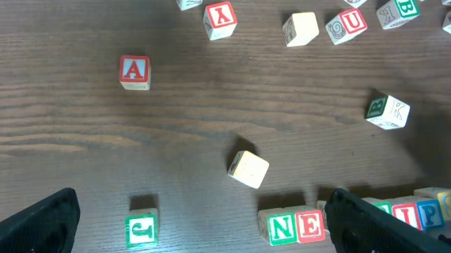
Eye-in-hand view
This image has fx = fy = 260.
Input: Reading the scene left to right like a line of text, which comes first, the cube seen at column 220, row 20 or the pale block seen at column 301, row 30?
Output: The cube.
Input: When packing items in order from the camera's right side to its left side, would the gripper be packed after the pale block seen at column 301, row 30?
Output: Yes.
